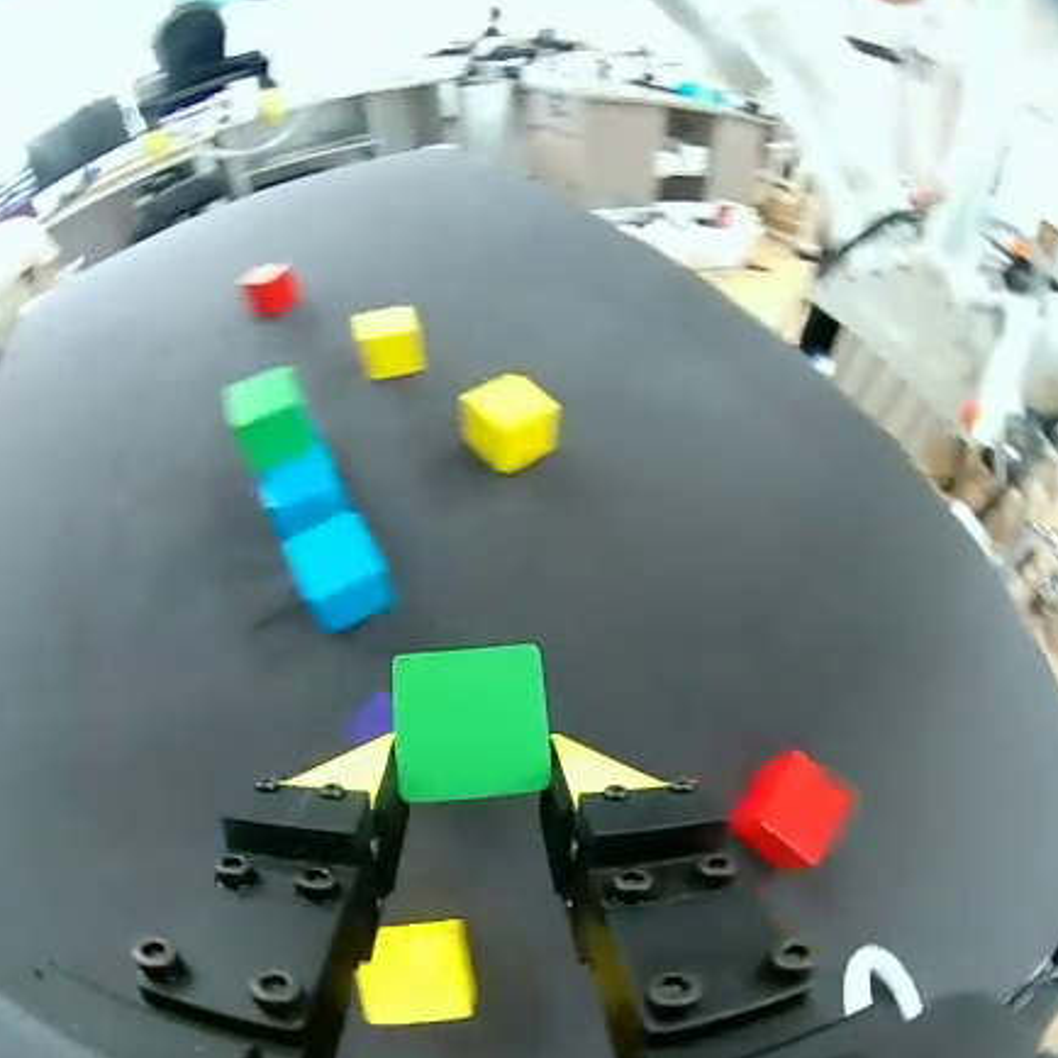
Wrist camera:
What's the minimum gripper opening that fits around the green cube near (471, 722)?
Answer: 3.1 centimetres
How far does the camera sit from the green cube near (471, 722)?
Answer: 10.0 centimetres
